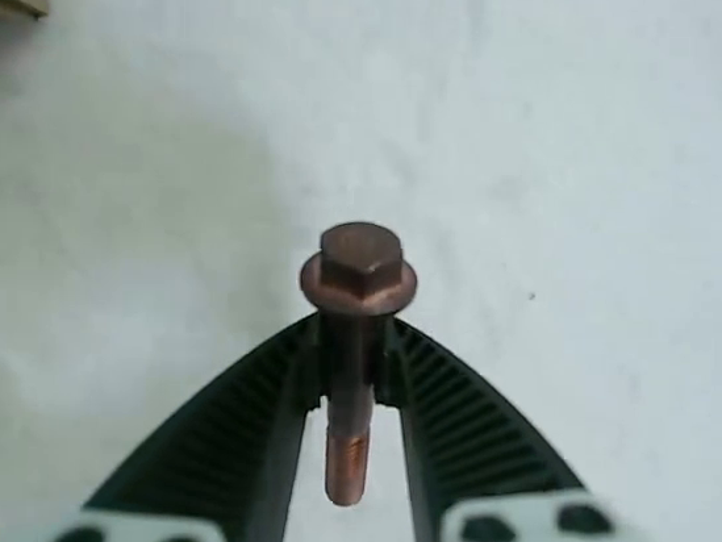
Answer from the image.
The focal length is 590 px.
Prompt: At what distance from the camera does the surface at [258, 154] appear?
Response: 16.8 cm

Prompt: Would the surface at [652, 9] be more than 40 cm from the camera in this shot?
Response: no

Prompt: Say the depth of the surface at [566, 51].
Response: 16.9 cm

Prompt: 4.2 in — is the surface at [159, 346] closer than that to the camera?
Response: no

